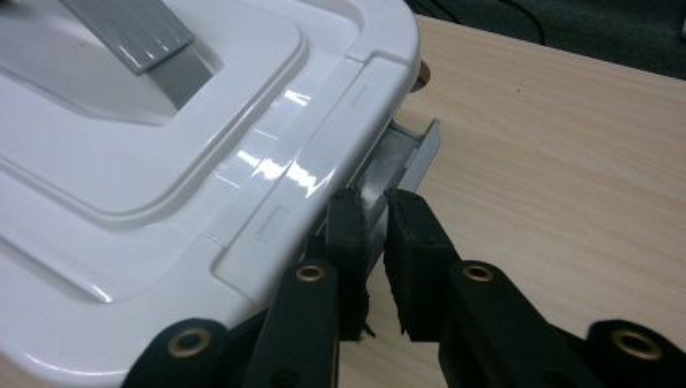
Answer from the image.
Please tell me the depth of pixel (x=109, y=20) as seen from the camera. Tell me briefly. About 10.8 cm.
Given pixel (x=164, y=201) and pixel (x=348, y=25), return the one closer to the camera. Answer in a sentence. Pretty sure it's pixel (x=164, y=201).
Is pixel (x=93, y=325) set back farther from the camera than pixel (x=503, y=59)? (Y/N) N.
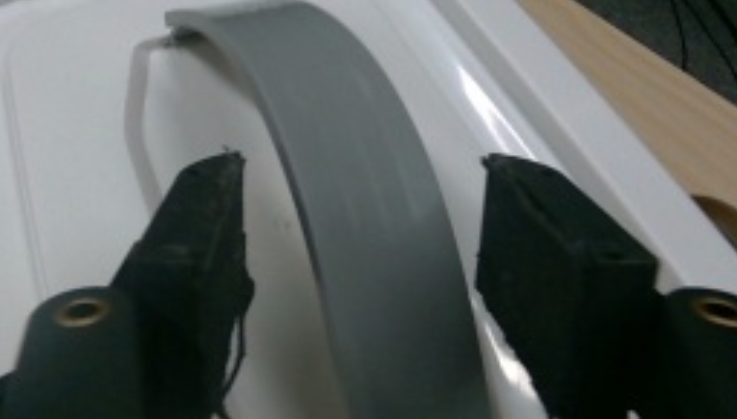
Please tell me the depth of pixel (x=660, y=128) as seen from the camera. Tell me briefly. About 33.5 cm.
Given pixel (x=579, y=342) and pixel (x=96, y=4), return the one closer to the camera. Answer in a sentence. Pretty sure it's pixel (x=579, y=342).
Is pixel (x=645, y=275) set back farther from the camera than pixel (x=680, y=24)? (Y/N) N.
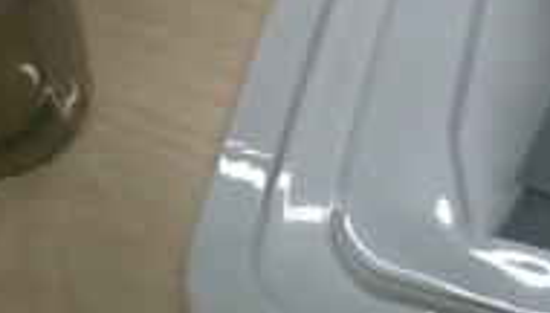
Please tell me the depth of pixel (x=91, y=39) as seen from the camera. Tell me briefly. About 21.1 cm.
